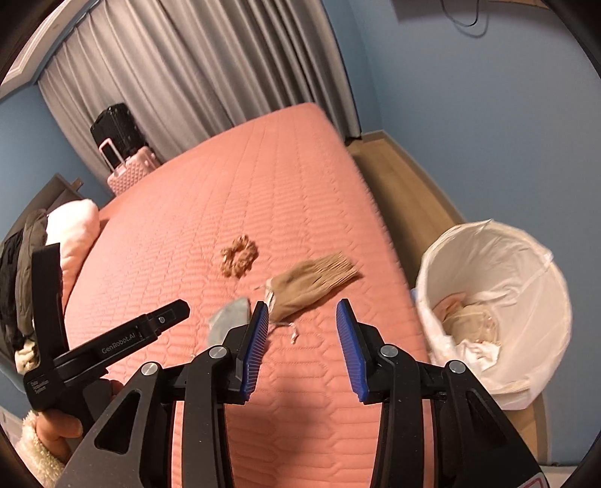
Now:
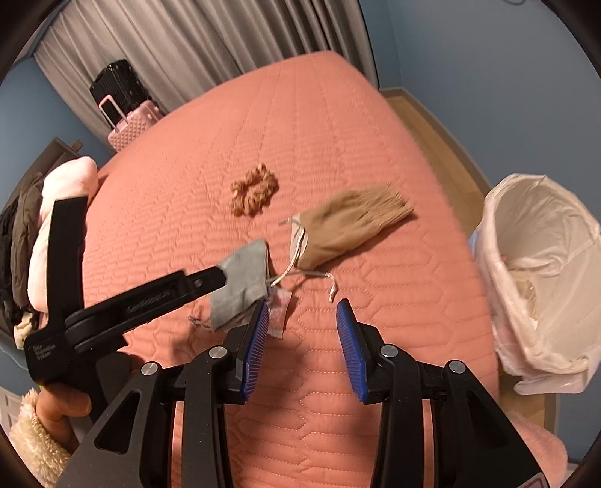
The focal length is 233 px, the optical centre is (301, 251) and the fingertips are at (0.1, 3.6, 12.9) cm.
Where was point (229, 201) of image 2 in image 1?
[220, 263]
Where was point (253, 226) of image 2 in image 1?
[239, 285]
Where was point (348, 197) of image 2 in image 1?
[306, 266]
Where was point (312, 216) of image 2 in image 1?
[279, 281]
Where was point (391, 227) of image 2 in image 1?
[340, 287]
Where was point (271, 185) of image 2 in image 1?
[252, 253]
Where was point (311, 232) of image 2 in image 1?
[278, 294]
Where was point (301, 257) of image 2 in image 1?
[271, 312]
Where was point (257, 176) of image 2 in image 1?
[241, 244]
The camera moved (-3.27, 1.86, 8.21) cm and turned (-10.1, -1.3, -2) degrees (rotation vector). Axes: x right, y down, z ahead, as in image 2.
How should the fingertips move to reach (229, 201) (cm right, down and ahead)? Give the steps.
Same point in image 1: (220, 263)
Lens distortion: too large to triangulate
Depth by eye ≈ 32.8 cm
Right of the camera ≈ -10.6 cm
Down from the camera ≈ -7.5 cm
Offset = (right, down, depth) - fingertips = (-10.6, -7.5, 32.8) - (0.1, 3.6, 12.9) = (-10.7, -11.1, 19.9) cm
Would closing now pinch that exact spot? no
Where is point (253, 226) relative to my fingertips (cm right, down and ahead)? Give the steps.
Same point in image 1: (239, 285)
Lens distortion: too large to triangulate
Depth by eye ≈ 28.4 cm
Right of the camera = (x - centre x) × depth / focal length = (253 - 301) × 28.4 / 233 = -5.9 cm
Down from the camera = (y - centre y) × depth / focal length = (226 - 251) × 28.4 / 233 = -3.0 cm
Offset = (right, down, depth) - fingertips = (-5.9, -3.0, 28.4) - (0.1, 3.6, 12.9) = (-6.0, -6.6, 15.5) cm
Would closing now pinch that exact spot? no
